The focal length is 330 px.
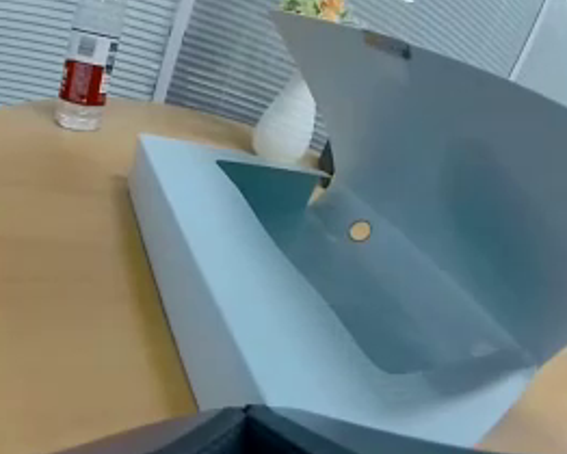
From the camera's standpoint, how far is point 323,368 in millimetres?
138

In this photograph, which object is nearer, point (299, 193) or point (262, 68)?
point (299, 193)

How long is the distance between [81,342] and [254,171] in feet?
0.797

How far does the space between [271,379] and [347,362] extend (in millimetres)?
44

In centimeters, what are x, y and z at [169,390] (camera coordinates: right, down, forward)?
(-5.7, 8.5, 14.9)

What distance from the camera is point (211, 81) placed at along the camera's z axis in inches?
32.92

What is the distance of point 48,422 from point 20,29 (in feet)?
3.132

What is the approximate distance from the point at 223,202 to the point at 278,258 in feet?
0.208

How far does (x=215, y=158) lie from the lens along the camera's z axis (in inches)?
11.81

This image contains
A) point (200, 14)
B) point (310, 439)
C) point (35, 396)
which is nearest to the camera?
point (310, 439)

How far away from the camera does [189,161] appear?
27.3 cm

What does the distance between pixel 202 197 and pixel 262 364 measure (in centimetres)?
13.5

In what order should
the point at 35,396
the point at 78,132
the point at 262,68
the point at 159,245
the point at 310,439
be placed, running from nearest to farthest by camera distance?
1. the point at 310,439
2. the point at 35,396
3. the point at 159,245
4. the point at 78,132
5. the point at 262,68

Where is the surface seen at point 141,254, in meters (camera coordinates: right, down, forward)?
(-0.107, 0.021, 0.232)

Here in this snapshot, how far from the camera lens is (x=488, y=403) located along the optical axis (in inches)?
6.44

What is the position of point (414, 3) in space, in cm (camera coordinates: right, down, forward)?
(40.5, -66.2, 85.2)

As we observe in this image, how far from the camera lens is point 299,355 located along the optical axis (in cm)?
13.8

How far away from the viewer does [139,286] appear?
0.665 ft

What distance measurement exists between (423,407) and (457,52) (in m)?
1.176

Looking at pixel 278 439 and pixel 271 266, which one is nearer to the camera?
pixel 278 439

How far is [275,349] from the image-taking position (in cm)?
13.6

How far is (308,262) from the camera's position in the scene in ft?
1.116

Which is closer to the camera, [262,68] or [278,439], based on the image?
[278,439]
